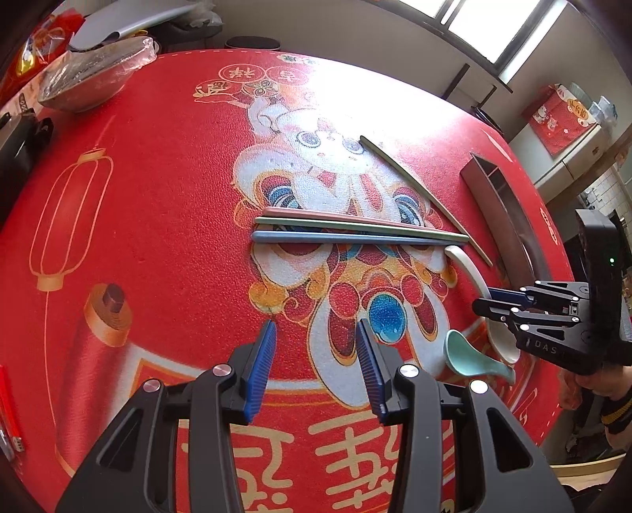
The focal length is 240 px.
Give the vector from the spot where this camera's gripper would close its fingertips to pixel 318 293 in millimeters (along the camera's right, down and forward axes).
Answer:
(3, -13, 40)

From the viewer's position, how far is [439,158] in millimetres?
310

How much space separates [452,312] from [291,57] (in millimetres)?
502

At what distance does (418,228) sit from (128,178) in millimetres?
278

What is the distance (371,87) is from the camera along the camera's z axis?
0.360 metres

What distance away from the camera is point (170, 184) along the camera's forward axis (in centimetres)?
17.2

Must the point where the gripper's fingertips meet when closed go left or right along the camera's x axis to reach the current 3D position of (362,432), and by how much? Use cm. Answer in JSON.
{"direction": "right", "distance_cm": 3.4}

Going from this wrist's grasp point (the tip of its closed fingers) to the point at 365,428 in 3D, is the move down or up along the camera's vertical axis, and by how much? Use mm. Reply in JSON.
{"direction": "down", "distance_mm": 81}

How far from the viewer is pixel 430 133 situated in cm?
34.4

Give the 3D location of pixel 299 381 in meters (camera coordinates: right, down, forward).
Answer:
(-0.009, 0.076, 0.142)

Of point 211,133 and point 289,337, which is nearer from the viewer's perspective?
point 289,337

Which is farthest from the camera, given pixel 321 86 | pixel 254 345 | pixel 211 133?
pixel 321 86

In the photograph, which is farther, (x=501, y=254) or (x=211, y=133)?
(x=501, y=254)

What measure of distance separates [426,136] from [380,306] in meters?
0.311

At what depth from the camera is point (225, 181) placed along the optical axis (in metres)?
0.187

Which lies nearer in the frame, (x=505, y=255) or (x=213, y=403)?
(x=213, y=403)

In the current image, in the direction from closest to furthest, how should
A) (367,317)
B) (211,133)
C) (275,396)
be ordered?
(275,396) < (367,317) < (211,133)

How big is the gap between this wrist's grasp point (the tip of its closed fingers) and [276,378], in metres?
0.045

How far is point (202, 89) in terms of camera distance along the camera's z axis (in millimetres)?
237

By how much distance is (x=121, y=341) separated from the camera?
0.382 feet

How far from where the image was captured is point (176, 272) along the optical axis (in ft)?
0.483

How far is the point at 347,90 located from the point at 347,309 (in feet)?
1.165

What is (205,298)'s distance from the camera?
14.7 centimetres

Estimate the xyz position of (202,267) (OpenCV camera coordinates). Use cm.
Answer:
(-7.7, 0.4, 15.4)

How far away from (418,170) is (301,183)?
0.541ft

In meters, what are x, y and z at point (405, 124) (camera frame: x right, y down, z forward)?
(0.146, -0.220, 0.324)

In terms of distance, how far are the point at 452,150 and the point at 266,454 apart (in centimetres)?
47.4
